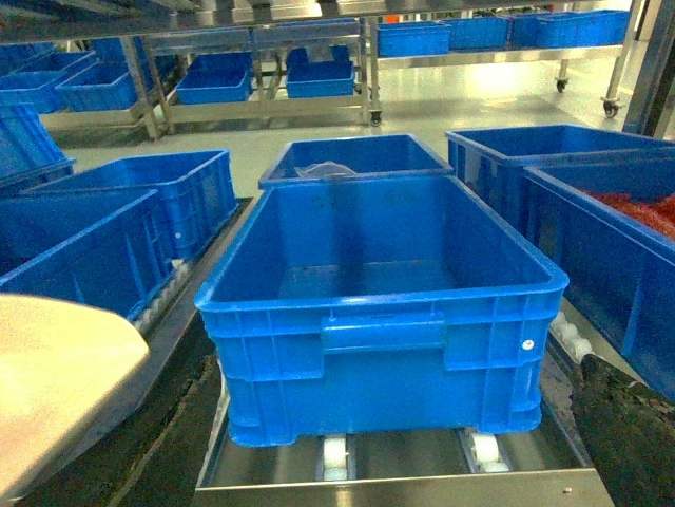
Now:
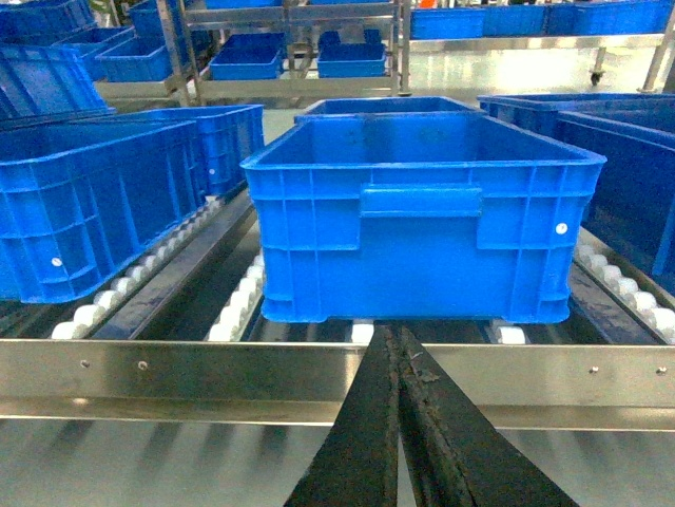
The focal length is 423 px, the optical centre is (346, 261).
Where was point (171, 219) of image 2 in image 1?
[135, 300]
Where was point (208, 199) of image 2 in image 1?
[175, 263]
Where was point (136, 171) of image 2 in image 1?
[93, 265]
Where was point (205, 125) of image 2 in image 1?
[167, 191]
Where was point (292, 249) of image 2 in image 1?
[255, 381]
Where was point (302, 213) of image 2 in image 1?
[262, 347]
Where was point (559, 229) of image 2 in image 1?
[526, 346]
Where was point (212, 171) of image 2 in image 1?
[178, 235]
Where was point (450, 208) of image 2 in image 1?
[414, 341]
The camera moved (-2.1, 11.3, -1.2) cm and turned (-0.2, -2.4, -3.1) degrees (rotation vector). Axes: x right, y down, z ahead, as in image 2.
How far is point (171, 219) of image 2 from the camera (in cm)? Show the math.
Same point in image 1: (135, 300)
Lens distortion: small
With the camera's turn undone = (135, 300) rotated by (0.2, 2.4, 3.1) degrees = (155, 287)
Parallax in y = 287 - 219 = 68 px
Pixels from centre = 287 - 261 = 26 px
Depth = (focal length * move down - pixels from centre * move ahead) / parallax = (423 * 11.3 - 26 * (-1.2)) / 68 = (4779.9 - (-31.2)) / 68 = 4811.1 / 68 = 70.8 cm
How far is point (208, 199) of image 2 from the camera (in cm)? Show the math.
Same point in image 1: (175, 263)
Lens distortion: small
With the camera's turn undone = (175, 263) rotated by (0.2, 2.4, 3.1) degrees = (195, 253)
Parallax in y = 253 - 199 = 54 px
Pixels from centre = 253 - 261 = -8 px
Depth = (focal length * move down - pixels from centre * move ahead) / parallax = (423 * 11.3 - (-8) * (-1.2)) / 54 = (4779.9 - 9.6) / 54 = 4770.3 / 54 = 88.3 cm
